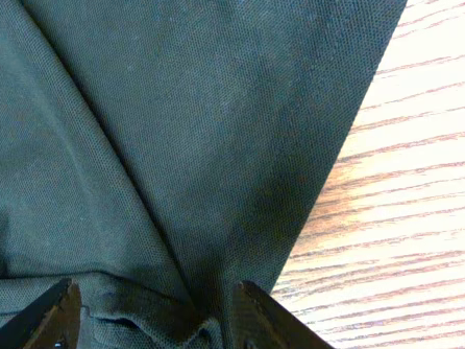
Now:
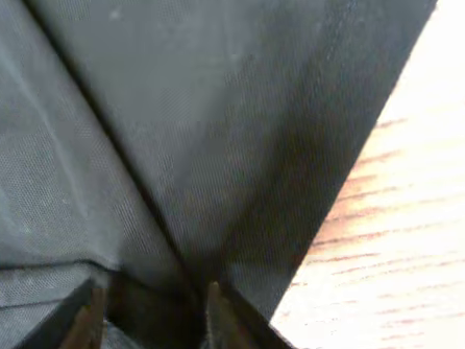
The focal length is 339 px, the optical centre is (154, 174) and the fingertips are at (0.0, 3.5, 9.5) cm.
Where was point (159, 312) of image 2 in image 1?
[160, 314]
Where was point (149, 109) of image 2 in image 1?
[155, 142]
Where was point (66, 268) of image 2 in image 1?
[80, 276]
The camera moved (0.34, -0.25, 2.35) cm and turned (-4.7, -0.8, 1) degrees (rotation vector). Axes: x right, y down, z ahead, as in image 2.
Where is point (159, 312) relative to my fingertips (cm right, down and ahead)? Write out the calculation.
In image 1: (160, 314)
Lens distortion: small
With the camera's turn undone = (160, 314) rotated by (4.7, 0.8, -1) degrees = (167, 282)
Disparity in y = 282 − 312 = -30 px
Pixels from centre = 282 − 174 = 108 px
Depth = (focal length × move down − pixels from centre × move ahead) / disparity = (339 × (-0.25) − 108 × 2.35) / (-30) = (-84.75 − 253.8) / (-30) = -338.55 / (-30) = 11.3 cm
Right of the camera = (x − centre x) × depth / focal length = (159 − 154) × 11.3 / 339 = 0.2 cm
Down from the camera = (y − centre y) × depth / focal length = (312 − 174) × 11.3 / 339 = 4.6 cm
From the fingertips = (right, down, depth) − fingertips = (0.2, 4.6, 11.3) − (0.0, 3.5, 9.5) = (0.2, 1.1, 1.8) cm
Between the fingers? maybe
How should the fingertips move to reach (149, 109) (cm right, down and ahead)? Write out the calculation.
In image 1: (155, 142)
Lens distortion: small
With the camera's turn undone = (155, 142) rotated by (4.7, 0.8, -1) degrees = (159, 114)
Disparity in x = 159 − 149 = 10 px
Pixels from centre = 159 − 154 = 5 px
Depth = (focal length × move right − pixels from centre × move ahead) / disparity = (339 × 0.34 − 5 × 2.35) / 10 = (115.26 − 11.75) / 10 = 103.51 / 10 = 10.4 cm
Right of the camera = (x − centre x) × depth / focal length = (149 − 154) × 10.4 / 339 = -0.2 cm
Down from the camera = (y − centre y) × depth / focal length = (109 − 174) × 10.4 / 339 = -2.0 cm
From the fingertips = (right, down, depth) − fingertips = (-0.2, -2.0, 10.4) − (0.0, 3.5, 9.5) = (-0.2, -5.5, 0.9) cm
Between the fingers? no
